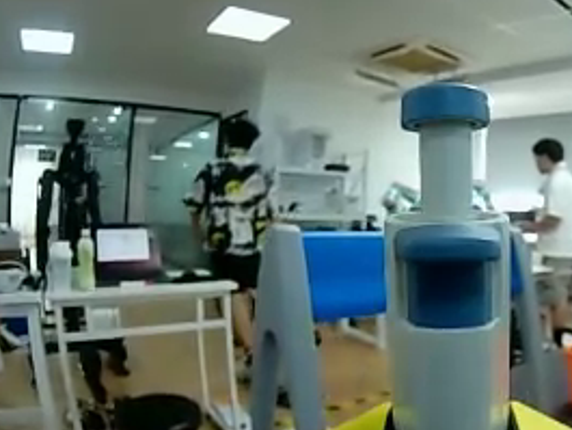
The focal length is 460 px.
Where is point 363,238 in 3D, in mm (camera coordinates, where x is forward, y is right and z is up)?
(370, 63, -19)

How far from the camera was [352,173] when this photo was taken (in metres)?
5.426

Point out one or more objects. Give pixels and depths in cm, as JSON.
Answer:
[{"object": "white-and-blue pipette", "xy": [447, 411], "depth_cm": 8.8}]

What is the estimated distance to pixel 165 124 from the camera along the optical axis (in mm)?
5902

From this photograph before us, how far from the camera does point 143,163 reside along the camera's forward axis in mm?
5780

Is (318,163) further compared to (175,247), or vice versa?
(175,247)

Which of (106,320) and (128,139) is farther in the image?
(128,139)

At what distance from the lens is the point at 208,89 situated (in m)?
6.026

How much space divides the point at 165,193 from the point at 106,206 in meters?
0.812

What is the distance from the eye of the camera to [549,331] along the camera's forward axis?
2.775 m

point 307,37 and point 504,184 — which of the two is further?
point 504,184

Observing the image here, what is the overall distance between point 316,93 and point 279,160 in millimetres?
954

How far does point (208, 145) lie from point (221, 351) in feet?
11.478

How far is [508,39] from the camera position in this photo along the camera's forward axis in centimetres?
347.1

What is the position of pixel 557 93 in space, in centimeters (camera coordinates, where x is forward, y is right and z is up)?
(435.3, 294.5, 142.6)

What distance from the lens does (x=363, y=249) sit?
0.367 meters

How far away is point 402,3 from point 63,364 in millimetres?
3175

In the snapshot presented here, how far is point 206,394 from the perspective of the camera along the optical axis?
2242 mm
